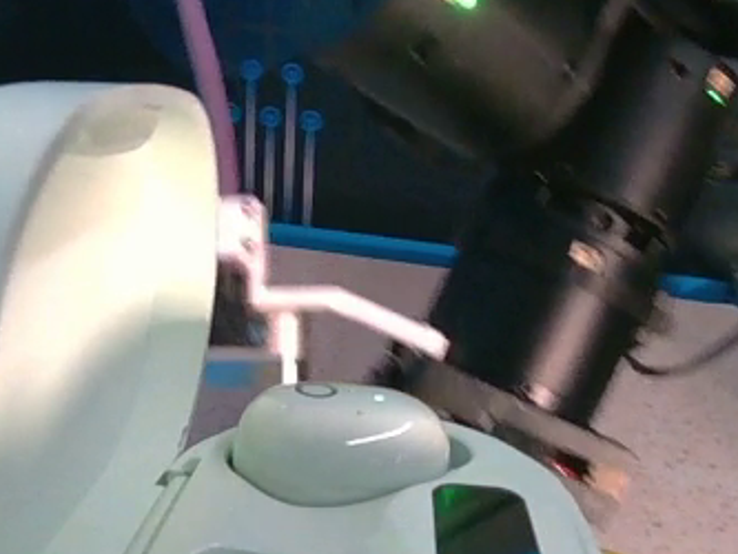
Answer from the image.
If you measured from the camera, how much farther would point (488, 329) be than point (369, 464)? About 15.3 cm
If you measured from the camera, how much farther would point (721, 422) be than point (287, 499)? About 42.0 cm
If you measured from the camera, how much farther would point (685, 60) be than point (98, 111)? About 16.4 cm
